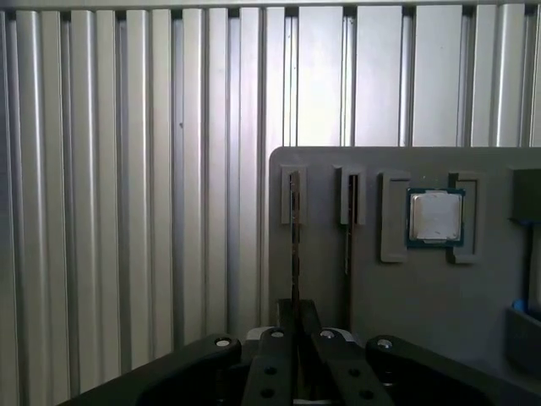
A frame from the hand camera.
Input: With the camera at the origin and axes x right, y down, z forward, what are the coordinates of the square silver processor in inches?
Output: (4.1, 0.1, 8.2)
